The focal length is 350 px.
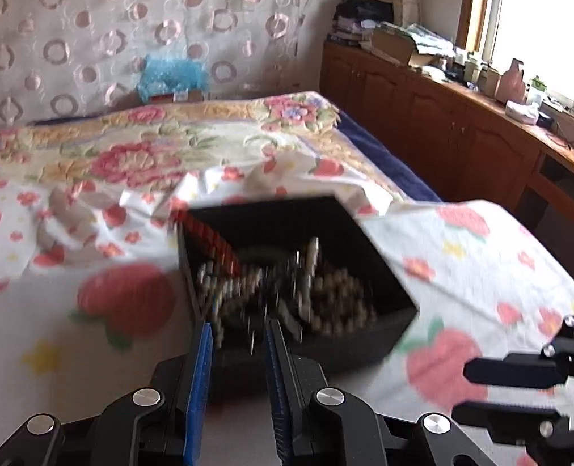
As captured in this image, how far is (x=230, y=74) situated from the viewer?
1.914m

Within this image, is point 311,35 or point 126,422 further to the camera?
point 311,35

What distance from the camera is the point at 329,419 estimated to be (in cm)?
7.2

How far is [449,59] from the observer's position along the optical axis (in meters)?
1.552

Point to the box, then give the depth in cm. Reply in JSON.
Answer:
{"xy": [381, 278], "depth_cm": 22.8}

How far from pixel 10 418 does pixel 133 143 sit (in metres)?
1.032

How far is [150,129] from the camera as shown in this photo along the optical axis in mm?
1106

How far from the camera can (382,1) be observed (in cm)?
176.7

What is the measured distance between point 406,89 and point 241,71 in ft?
3.177

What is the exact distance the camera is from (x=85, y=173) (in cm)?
86.0

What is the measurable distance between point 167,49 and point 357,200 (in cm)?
159.2

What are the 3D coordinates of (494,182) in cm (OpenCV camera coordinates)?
(87.1, -21.2, 125.9)

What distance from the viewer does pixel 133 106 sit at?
1.786 metres

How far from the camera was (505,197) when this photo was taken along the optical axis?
48.18 inches

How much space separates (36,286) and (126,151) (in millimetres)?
873

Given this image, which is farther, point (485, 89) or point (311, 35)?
point (311, 35)

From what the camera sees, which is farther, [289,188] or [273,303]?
[289,188]

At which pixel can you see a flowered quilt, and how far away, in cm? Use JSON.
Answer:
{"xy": [148, 141], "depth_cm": 105.0}

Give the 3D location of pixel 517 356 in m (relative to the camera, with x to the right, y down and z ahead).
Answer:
(0.124, 0.062, 0.146)
